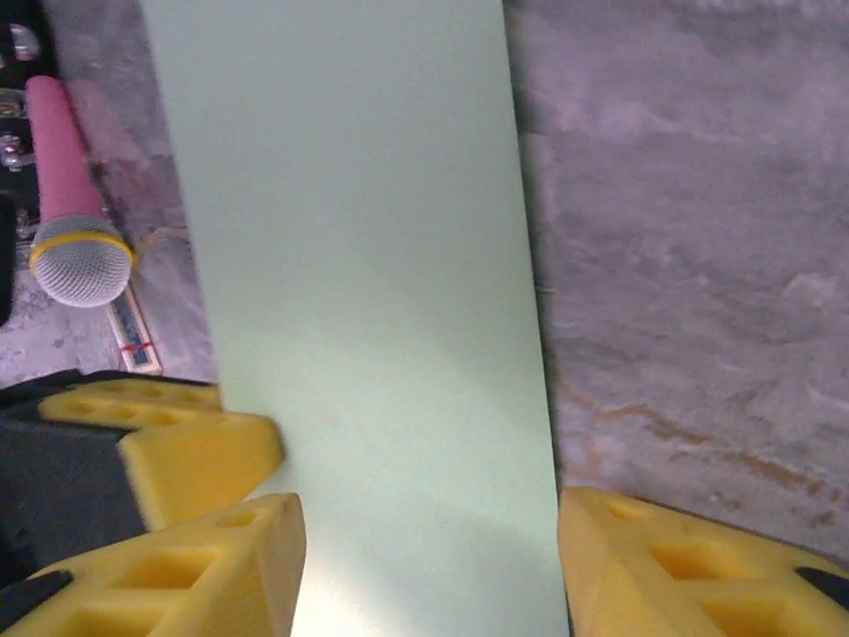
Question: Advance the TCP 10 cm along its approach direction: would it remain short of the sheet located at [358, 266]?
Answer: nope

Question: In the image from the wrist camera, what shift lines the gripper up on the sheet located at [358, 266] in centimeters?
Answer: left by 1.7 cm / up by 3.1 cm

